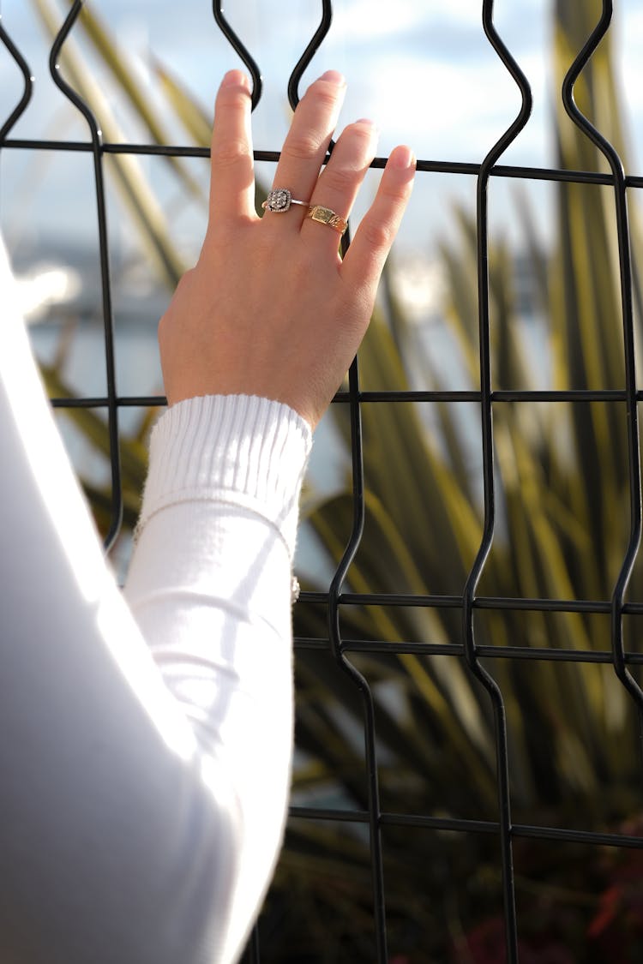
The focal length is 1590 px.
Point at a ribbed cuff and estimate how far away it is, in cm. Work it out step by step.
Location: (230, 457)
Edge pixels: (150, 453), (307, 461)
Apparent size = sqrt((307 - 150)^2 + (461 - 453)^2) = 157 px
Actual size ≈ 8.0 cm
Depth = focal length * actual size / apparent size = 1590 * 8.0 / 157 = 81.0 cm
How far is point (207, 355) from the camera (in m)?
0.891
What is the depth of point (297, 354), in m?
0.883
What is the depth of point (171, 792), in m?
0.677
